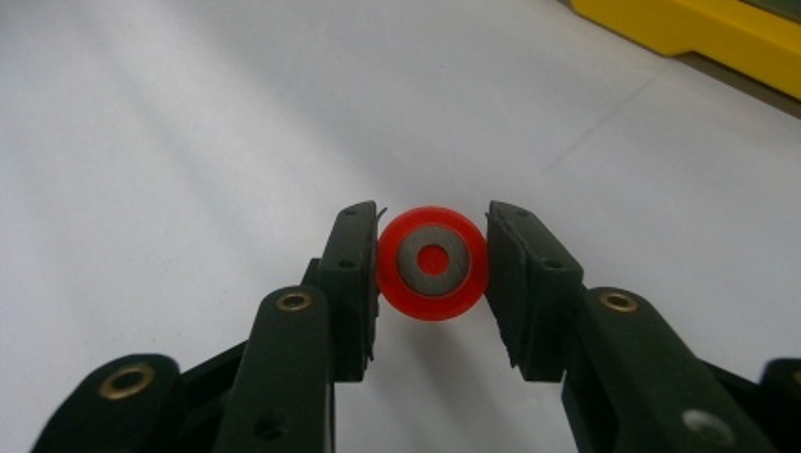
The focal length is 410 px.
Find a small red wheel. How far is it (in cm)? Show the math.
Pixel: (431, 278)
Edge pixels: (431, 208), (431, 319)
Size in pixels = 319 - 208 = 111 px
True size ≈ 2.5 cm
Depth = focal length · true size / size in pixels = 410 · 2.5 / 111 = 9.2 cm
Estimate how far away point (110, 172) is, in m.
0.17
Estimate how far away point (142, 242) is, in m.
0.15
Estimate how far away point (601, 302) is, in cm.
6.9
